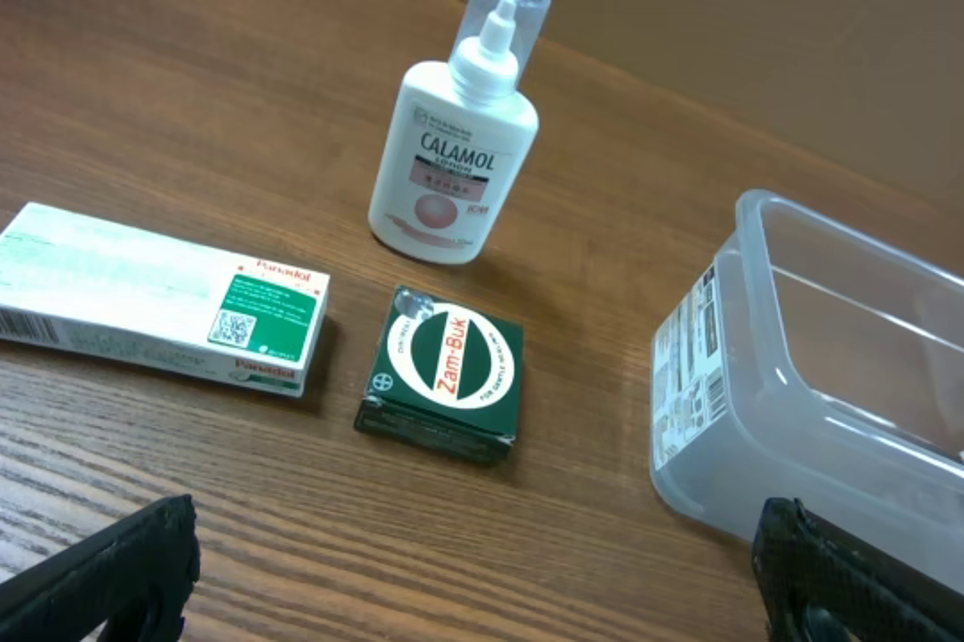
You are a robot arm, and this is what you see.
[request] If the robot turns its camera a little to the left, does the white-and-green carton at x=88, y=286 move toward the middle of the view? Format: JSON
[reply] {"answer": "yes"}
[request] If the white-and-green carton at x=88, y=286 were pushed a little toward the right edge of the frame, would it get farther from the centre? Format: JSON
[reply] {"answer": "no"}
